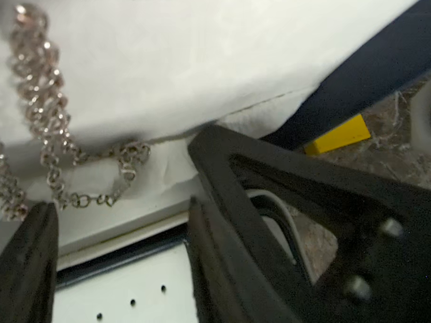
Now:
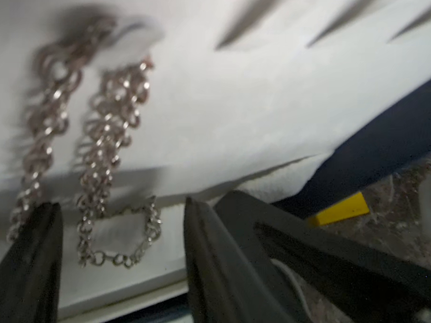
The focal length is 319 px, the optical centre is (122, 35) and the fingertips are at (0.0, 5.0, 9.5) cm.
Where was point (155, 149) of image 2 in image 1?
[112, 102]
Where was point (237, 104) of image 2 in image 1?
[187, 50]
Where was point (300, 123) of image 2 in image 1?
[273, 61]
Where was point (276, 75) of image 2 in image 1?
[223, 16]
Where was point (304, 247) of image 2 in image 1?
[278, 172]
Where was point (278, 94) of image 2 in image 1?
[234, 35]
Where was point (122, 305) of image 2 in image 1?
[116, 240]
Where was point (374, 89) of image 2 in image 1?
[350, 20]
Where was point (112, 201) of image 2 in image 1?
[85, 151]
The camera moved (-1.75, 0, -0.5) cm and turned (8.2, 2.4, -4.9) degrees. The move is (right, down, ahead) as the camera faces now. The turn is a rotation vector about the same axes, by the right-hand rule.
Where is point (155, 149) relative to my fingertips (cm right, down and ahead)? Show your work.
Same point in image 1: (112, 102)
Lens distortion: small
With the camera's turn undone = (112, 102) rotated by (-8.2, -2.4, 4.9) degrees = (90, 150)
Disparity in x = 90 - 155 = -65 px
Pixels from centre = 90 - 122 = -32 px
Depth = (focal length * move right - pixels from centre * move ahead) / disparity = (319 * (-1.75) - (-32) * (-0.5)) / (-65) = (-558.25 - 16) / (-65) = -574.25 / (-65) = 8.8 cm
Right of the camera ~ 0.9 cm
Down from the camera ~ 3.0 cm
From the fingertips = (right, down, depth) - fingertips = (0.9, 3.0, 8.8) - (0.0, 5.0, 9.5) = (0.9, -2.0, -0.7) cm
Would closing now pinch that exact spot? no
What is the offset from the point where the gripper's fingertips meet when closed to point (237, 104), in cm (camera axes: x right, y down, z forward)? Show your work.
Same point in image 1: (187, 50)
Lens distortion: small
With the camera's turn undone = (187, 50) rotated by (-8.2, -2.4, 4.9) degrees = (171, 101)
Disparity in x = 171 - 237 = -66 px
Pixels from centre = 171 - 122 = 49 px
Depth = (focal length * move right - pixels from centre * move ahead) / disparity = (319 * (-1.75) - 49 * (-0.5)) / (-66) = (-558.25 - (-24.5)) / (-66) = -533.75 / (-66) = 8.1 cm
Right of the camera ~ 2.9 cm
Down from the camera ~ 1.6 cm
From the fingertips = (right, down, depth) - fingertips = (2.9, 1.6, 8.1) - (0.0, 5.0, 9.5) = (2.9, -3.4, -1.4) cm
Would closing now pinch that exact spot? no
